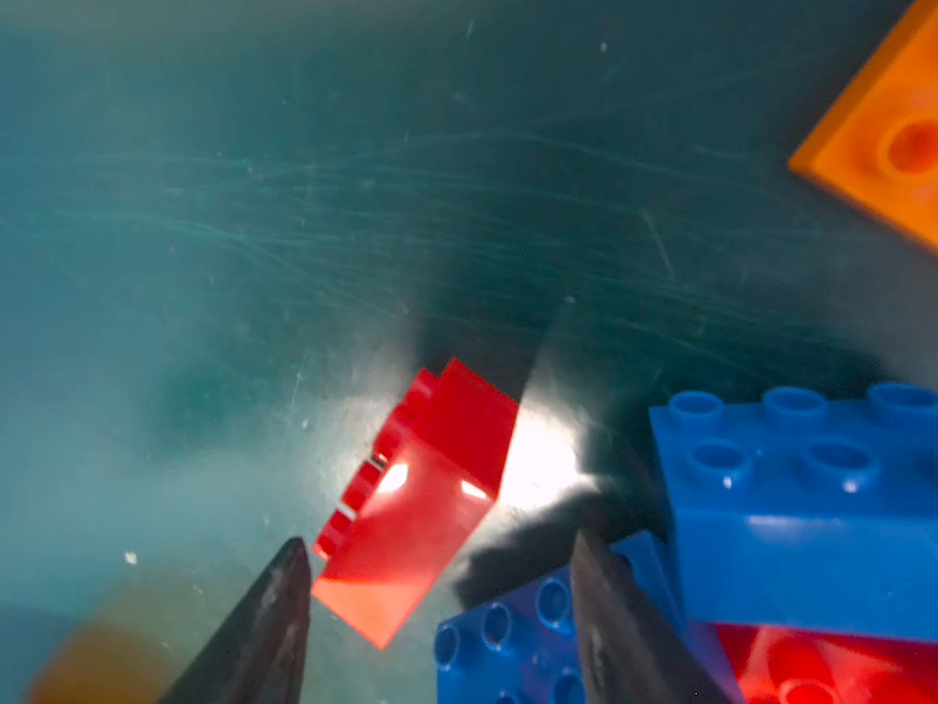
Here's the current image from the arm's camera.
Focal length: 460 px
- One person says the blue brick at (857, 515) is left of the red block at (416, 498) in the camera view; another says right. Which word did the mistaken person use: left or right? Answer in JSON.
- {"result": "left"}
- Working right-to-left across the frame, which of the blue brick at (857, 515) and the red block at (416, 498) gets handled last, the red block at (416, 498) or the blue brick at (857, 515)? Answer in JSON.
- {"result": "the red block"}
